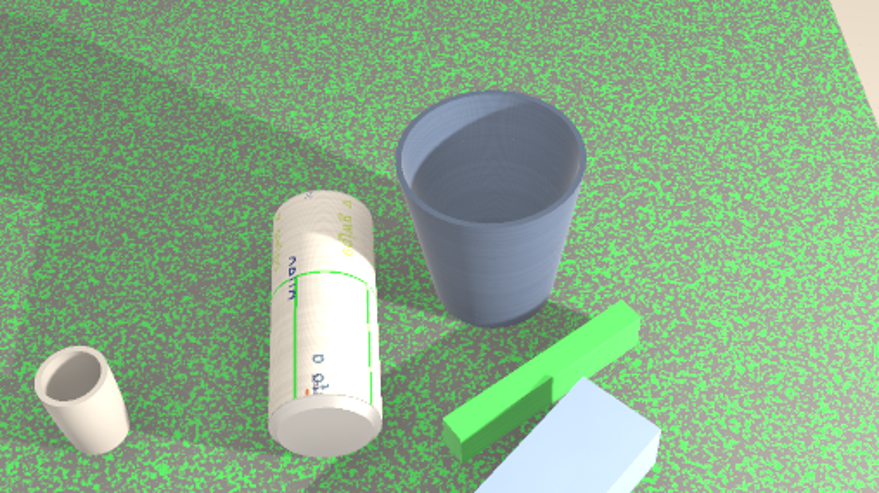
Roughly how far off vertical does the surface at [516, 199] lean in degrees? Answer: 8
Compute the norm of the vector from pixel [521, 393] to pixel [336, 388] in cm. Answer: 9.0
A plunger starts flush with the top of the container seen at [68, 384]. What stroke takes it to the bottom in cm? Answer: 4.2
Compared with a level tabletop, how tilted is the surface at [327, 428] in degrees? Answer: 90
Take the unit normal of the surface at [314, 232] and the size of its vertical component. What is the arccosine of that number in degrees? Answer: 3
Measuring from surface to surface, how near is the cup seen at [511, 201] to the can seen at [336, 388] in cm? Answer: 2.6
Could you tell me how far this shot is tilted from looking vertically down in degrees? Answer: 40
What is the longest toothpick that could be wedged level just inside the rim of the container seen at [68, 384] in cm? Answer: 2.8
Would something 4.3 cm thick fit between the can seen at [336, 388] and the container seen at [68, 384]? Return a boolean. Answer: True
